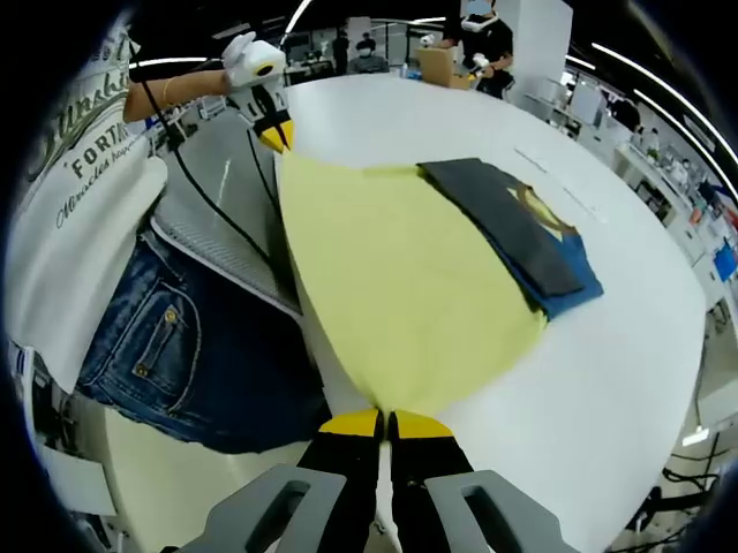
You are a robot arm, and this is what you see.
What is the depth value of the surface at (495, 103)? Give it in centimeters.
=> The camera is 77.6 centimeters from the surface at (495, 103).
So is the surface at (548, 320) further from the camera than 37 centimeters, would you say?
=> No
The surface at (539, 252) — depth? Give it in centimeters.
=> Looks like 25.8 centimeters.
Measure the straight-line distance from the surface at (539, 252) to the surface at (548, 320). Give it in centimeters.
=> Best guess: 8.9 centimeters.
